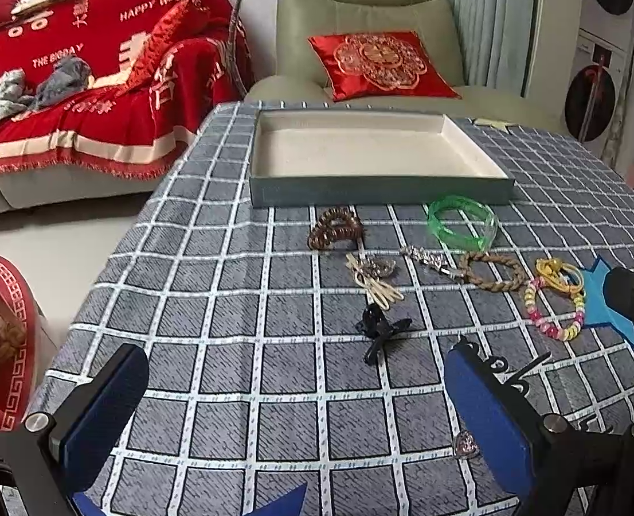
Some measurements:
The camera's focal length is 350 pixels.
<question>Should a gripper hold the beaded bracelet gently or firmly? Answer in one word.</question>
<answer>Gently</answer>
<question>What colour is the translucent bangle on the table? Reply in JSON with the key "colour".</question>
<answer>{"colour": "green"}</answer>
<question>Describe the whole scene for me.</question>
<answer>A table with a checked cloth holds an open, shallow box and a scattering of bracelets, hair ties and other small accessories. Behind it are seating with a red throw and a red patterned cushion, and the dark and blue jaws of a gripper reach in from the lower edge.</answer>
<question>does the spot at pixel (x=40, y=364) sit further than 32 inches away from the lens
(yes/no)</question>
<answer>No</answer>
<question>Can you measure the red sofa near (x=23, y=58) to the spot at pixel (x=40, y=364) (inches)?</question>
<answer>~65.8 inches</answer>
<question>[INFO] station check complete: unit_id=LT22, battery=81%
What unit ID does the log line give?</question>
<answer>The unit ID in the log line is LT22.</answer>
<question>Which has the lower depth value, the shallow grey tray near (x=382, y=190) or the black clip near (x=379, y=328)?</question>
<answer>The black clip</answer>
